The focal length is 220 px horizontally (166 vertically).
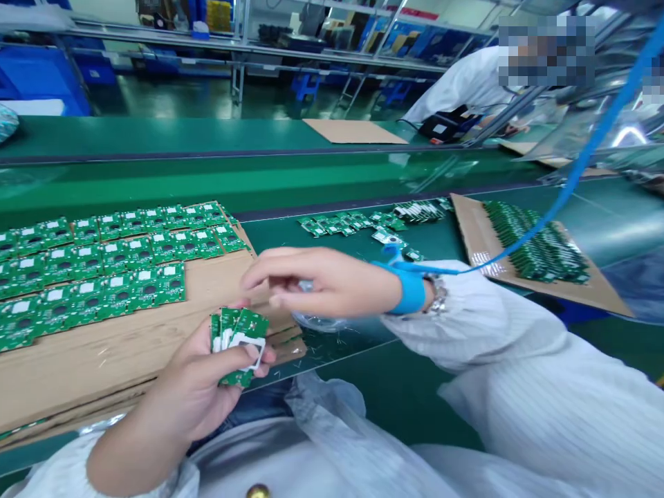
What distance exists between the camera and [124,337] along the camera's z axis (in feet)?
0.561

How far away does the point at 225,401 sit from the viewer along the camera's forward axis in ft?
0.494

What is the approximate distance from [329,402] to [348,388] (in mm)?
89

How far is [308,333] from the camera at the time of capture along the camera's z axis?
1.105ft

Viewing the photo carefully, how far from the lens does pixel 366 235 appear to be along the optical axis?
53.9cm

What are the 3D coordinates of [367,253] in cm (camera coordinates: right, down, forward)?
(6.4, 1.2, 50.7)

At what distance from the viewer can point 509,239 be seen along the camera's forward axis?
2.336 feet

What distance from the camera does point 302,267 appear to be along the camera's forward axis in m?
0.159

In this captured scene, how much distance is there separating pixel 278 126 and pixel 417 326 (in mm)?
5121

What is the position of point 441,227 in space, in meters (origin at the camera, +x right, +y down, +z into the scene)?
(0.251, -0.073, 0.677)

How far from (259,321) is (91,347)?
0.183 meters

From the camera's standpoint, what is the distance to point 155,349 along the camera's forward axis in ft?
0.583

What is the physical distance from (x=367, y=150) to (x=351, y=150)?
59mm

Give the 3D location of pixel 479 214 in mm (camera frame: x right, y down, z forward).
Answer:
(368, -124, 769)

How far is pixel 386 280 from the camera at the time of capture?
178mm

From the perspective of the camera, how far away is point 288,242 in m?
0.441
